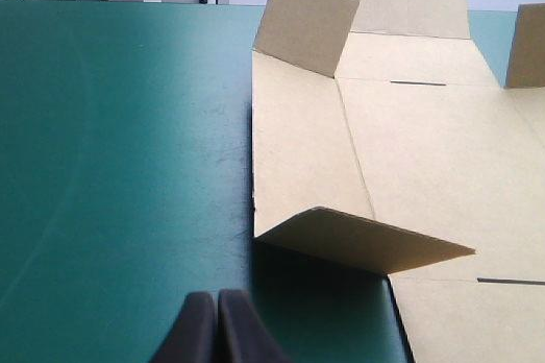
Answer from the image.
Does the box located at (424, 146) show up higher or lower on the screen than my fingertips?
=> higher
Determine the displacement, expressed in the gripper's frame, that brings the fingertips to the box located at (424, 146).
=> right: 7.7 inches; down: 2.2 inches; forward: 13.9 inches
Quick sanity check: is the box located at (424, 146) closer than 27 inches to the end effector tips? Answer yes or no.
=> yes
